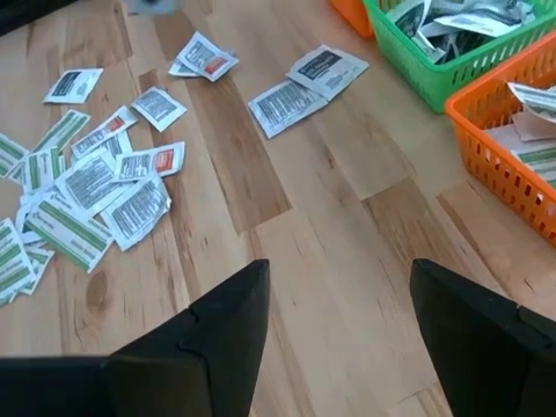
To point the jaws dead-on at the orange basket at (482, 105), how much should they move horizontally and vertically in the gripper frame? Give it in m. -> 0.093 m to the right, 0.034 m up
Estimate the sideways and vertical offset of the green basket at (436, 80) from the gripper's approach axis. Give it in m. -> 0.068 m to the right, 0.048 m up
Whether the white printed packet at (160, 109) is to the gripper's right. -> no
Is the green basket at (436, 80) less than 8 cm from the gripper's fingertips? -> no
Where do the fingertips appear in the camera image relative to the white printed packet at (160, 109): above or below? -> below
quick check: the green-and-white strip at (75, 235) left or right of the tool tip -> left
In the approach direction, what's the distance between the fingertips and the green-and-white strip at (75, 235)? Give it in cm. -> about 17.3 cm
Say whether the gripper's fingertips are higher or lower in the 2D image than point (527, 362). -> higher
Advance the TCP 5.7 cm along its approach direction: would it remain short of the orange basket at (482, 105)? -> yes
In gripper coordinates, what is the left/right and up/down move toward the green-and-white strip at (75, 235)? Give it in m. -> 0.197 m to the left, 0.069 m down
